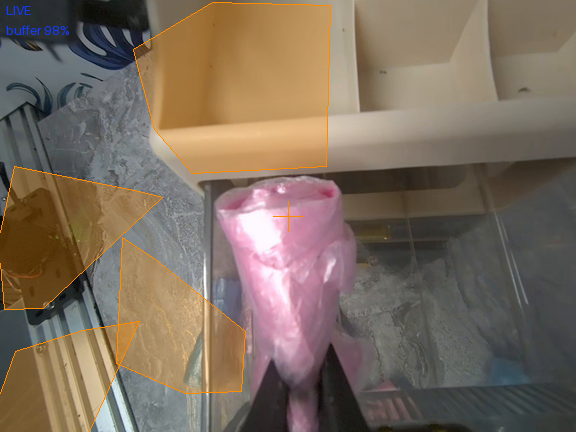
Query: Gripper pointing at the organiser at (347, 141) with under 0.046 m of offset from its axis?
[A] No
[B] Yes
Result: [A] No
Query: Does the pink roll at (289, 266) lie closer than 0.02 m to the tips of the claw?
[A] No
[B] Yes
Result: [A] No
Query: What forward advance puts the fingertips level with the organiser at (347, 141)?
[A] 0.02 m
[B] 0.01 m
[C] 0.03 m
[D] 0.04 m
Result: [D] 0.04 m
